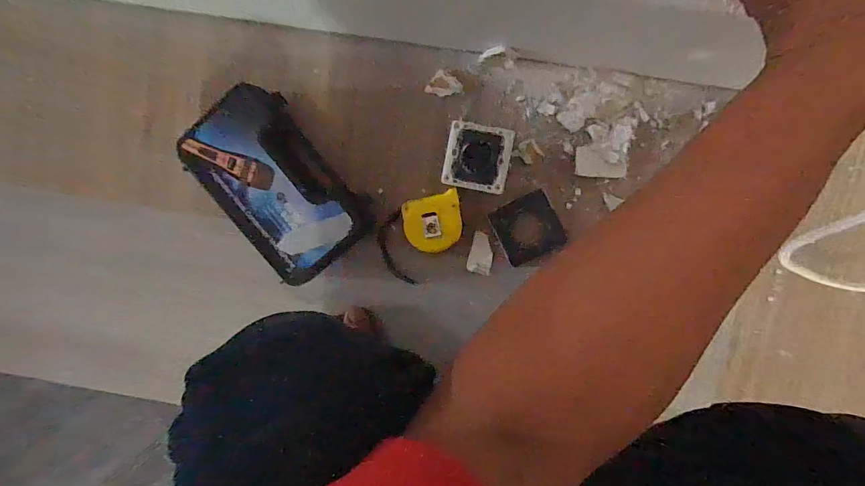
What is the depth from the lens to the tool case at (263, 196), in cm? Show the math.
Edges: (210, 106), (342, 255)
Actual span across the view ≈ 26.9 cm
Apparent span = √((342 − 210)² + (255 − 106)²) = 199 px
Focal length ≈ 400 px
Distance from the camera = focal length × actual span ÷ apparent span = 400 × 26.9 ÷ 199 = 54.1 cm
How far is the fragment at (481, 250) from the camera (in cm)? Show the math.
Edges: (486, 233), (476, 273)
Actual span across the view ≈ 5.9 cm
Apparent span = √((486 − 476)² + (273 − 233)²) = 41 px
Distance from the camera = focal length × actual span ÷ apparent span = 400 × 5.9 ÷ 41 = 57.6 cm
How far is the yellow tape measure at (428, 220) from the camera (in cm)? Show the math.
Edges: (435, 194), (435, 253)
Actual span across the view ≈ 8.0 cm
Apparent span = 253 − 194 = 59 px
Distance from the camera = focal length × actual span ÷ apparent span = 400 × 8.0 ÷ 59 = 54.2 cm
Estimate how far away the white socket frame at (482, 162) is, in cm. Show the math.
Edges: (484, 125), (471, 189)
Actual span across the view ≈ 8.7 cm
Apparent span = √((484 − 471)² + (189 − 125)²) = 65 px
Distance from the camera = focal length × actual span ÷ apparent span = 400 × 8.7 ÷ 65 = 53.5 cm
